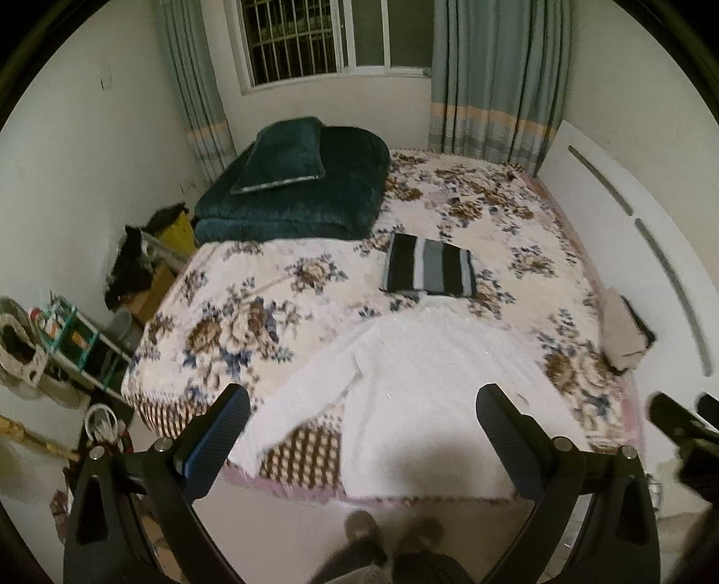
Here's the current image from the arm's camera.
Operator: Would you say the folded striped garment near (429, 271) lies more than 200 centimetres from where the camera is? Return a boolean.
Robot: False
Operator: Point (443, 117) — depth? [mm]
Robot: Approximately 1371 millimetres
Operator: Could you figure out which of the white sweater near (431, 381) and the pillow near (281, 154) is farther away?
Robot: The pillow
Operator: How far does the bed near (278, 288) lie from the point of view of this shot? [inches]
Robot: Approximately 35.7 inches
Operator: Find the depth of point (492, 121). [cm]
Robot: Approximately 133.7 centimetres
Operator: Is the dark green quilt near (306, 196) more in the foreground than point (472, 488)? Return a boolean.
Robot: False
